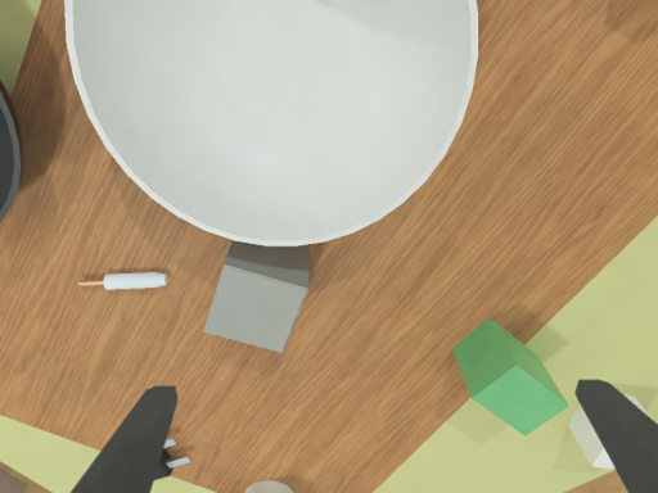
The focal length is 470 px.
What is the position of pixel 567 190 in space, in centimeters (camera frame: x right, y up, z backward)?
(14.3, 3.4, -28.0)

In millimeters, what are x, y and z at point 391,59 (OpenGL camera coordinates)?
(31, 93, -233)

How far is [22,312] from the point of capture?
1.017 feet

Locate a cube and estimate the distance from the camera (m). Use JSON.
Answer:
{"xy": [260, 294], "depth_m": 0.253}

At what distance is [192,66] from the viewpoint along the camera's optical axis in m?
0.24

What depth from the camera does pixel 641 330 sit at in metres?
0.33

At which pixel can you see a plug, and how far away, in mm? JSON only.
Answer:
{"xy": [129, 280], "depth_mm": 290}

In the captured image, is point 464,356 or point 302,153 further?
point 464,356

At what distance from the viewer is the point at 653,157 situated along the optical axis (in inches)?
10.70

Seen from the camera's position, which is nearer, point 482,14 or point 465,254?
point 482,14

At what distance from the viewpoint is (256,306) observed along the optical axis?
0.840 ft

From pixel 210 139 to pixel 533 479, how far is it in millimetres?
387

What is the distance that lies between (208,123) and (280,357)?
0.560 ft

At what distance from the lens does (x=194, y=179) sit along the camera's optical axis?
23.9cm

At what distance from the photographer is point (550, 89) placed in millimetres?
252

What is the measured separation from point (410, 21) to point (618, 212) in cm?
17.8

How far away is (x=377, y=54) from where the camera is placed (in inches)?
9.28

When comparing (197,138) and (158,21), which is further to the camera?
(197,138)

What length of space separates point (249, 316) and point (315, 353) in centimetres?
8.9

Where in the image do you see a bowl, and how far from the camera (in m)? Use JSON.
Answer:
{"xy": [275, 105], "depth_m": 0.249}

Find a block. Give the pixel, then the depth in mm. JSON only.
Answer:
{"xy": [508, 378], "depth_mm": 284}
